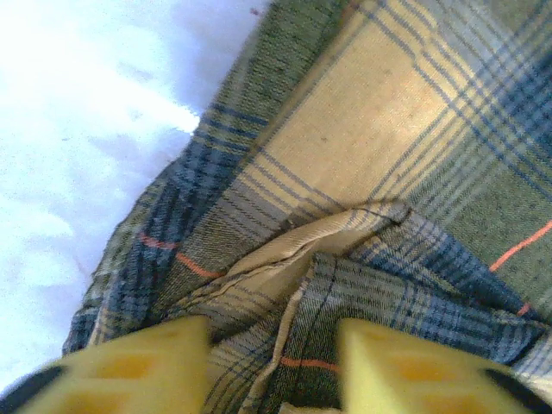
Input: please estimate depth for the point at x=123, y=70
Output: 86 mm
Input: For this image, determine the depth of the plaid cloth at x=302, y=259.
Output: 91 mm
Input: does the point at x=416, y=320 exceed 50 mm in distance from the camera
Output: yes
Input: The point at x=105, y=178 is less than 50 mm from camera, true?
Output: no
